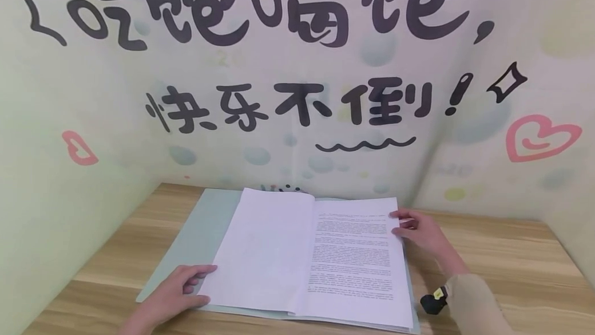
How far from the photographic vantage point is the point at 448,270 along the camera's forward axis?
46.5 centimetres

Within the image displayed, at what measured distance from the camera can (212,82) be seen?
1.693 feet

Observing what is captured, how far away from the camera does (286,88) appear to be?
0.514m

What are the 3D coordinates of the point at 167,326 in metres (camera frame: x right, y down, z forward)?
(-0.214, 0.290, 0.464)

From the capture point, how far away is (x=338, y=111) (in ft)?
1.702

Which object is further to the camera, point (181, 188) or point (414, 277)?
point (181, 188)

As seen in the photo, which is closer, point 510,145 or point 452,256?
point 452,256

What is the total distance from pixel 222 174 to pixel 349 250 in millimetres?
374

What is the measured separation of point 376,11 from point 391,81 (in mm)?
118

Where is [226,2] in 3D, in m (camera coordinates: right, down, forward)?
(-0.106, -0.274, 0.421)

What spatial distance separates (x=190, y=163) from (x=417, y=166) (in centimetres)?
53.3

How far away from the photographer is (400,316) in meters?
0.451

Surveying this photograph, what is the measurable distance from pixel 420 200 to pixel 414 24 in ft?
1.455

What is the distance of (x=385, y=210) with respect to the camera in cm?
62.5

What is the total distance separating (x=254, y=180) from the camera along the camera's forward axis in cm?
70.9

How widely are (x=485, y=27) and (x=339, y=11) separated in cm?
21.0

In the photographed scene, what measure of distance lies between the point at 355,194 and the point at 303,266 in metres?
0.235

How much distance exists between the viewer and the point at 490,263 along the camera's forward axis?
0.537 metres

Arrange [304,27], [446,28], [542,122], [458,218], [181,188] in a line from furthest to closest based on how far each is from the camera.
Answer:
[181,188] → [458,218] → [542,122] → [304,27] → [446,28]

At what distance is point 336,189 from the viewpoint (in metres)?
0.672

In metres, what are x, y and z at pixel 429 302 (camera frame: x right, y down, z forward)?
(0.224, 0.252, 0.446)

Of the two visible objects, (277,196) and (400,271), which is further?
(277,196)

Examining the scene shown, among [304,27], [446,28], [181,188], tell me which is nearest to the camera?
[446,28]
